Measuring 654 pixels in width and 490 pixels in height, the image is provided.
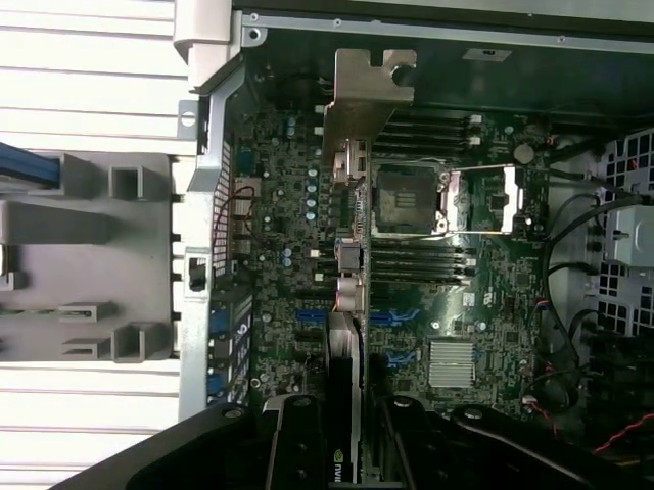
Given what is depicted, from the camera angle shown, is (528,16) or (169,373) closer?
(528,16)

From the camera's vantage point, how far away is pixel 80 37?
0.399 m

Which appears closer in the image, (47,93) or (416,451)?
(416,451)

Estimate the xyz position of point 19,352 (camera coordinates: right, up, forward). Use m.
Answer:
(-0.303, -0.102, 0.394)

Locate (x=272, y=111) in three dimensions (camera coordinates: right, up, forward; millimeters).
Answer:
(-52, 133, 387)

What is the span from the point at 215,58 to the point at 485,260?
0.301 m

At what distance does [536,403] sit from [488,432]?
1.192 feet

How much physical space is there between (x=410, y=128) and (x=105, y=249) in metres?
0.323

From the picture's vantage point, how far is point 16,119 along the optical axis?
15.75 inches

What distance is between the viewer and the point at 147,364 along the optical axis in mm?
409

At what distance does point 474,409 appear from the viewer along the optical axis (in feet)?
0.337

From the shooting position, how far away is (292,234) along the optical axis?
0.390 metres

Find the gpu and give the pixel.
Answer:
[347, 296]

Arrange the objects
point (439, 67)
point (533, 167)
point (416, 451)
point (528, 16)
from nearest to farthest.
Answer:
1. point (416, 451)
2. point (528, 16)
3. point (439, 67)
4. point (533, 167)

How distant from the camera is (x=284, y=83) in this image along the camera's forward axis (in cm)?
34.4

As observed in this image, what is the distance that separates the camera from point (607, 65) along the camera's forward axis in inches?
10.66

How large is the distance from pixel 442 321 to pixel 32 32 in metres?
0.500

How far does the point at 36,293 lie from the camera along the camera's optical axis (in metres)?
0.396
